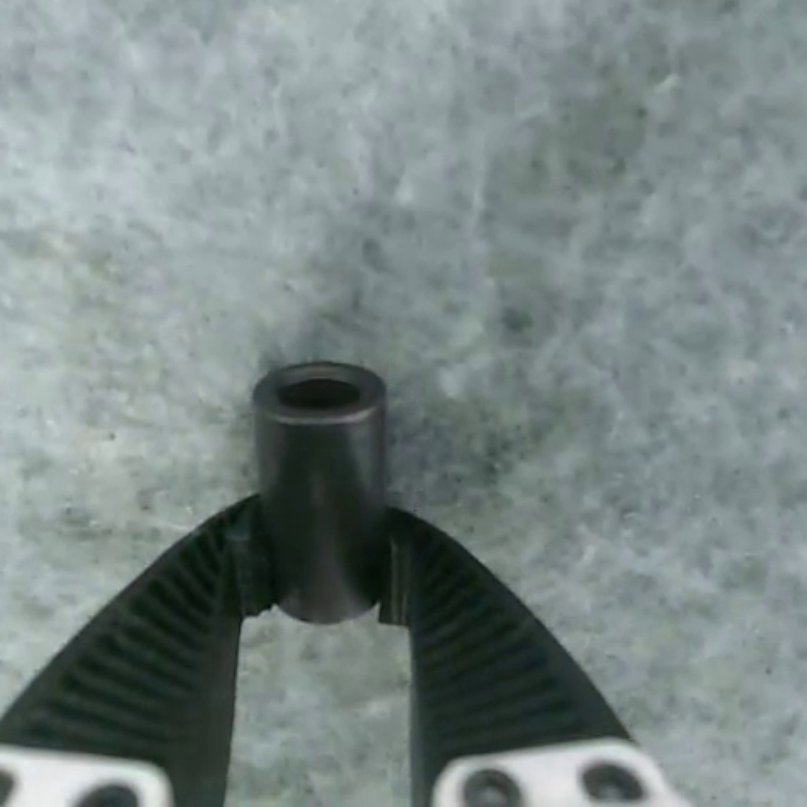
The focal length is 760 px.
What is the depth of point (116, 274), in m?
0.115
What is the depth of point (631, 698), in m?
0.135
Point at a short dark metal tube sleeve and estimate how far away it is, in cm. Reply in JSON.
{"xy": [321, 479], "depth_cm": 10.3}
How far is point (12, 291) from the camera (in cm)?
11.5
